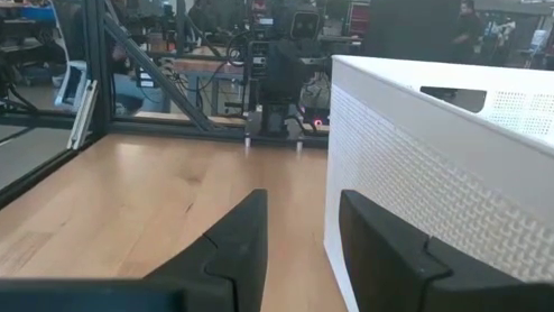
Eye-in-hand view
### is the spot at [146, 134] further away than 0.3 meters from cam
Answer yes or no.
Yes.

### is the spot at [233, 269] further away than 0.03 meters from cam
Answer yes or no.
Yes.

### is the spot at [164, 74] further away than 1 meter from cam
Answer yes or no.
No.

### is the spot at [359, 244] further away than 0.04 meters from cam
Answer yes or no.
Yes.

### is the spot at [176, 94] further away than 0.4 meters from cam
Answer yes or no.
Yes.

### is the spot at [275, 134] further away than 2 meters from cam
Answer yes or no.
No.

